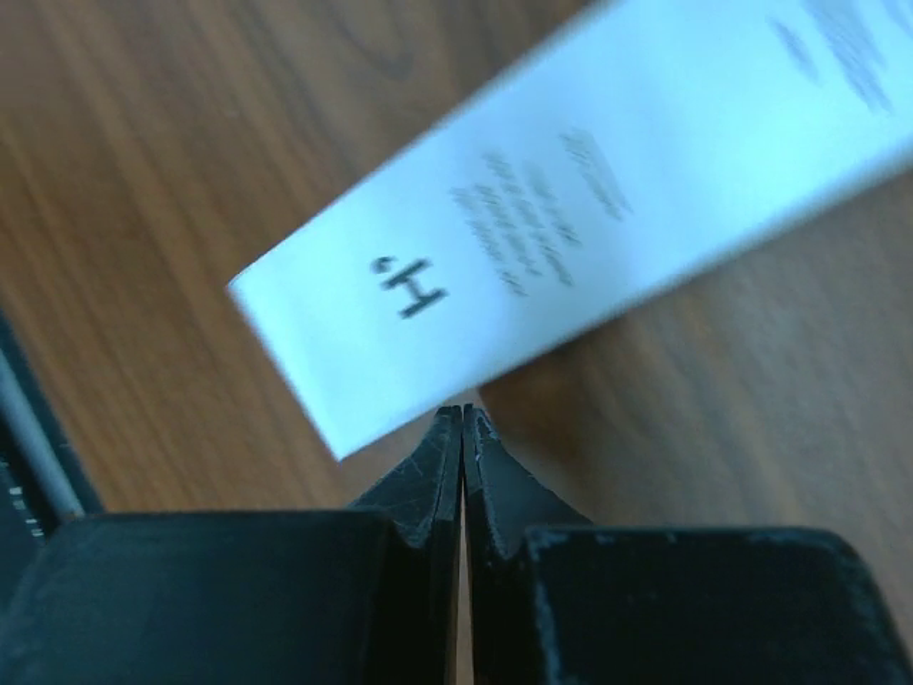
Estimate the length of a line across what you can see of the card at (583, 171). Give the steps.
Real span ≈ 5.6 cm
Edge pixels: (526, 59), (647, 295)
Span in pixels = sqrt((647 - 526)^2 + (295 - 59)^2) = 265 px
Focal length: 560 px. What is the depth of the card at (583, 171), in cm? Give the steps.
Depth = focal length * real span / span in pixels = 560 * 5.6 / 265 = 11.8 cm
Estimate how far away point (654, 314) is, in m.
0.155
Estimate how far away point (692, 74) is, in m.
0.110
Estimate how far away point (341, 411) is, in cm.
14.6
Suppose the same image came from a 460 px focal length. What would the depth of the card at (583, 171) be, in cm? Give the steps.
Depth = focal length * real span / span in pixels = 460 * 5.6 / 265 = 9.7 cm
